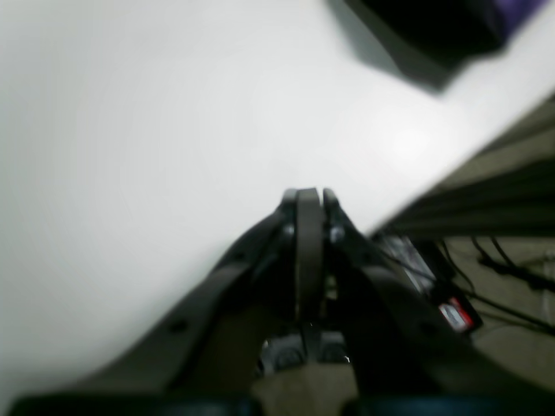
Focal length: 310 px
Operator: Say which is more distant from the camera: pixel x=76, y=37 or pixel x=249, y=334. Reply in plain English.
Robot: It's pixel x=76, y=37.
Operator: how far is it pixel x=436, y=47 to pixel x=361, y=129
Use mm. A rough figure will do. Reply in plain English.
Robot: That's roughly 54 millimeters.
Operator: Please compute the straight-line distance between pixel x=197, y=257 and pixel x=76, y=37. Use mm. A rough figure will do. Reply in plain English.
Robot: It's about 129 millimeters.
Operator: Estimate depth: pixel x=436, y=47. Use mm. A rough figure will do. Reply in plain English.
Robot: Roughly 147 millimeters from the viewpoint.
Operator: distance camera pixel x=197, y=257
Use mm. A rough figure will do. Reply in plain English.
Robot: It's 159 millimeters away.
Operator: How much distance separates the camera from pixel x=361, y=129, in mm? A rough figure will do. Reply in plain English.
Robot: Pixel x=361, y=129 sits about 153 millimeters away.
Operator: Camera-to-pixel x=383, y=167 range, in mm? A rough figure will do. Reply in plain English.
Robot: About 151 millimeters from the camera.
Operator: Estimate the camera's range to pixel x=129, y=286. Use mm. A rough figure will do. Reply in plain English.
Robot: Its depth is about 159 millimeters.
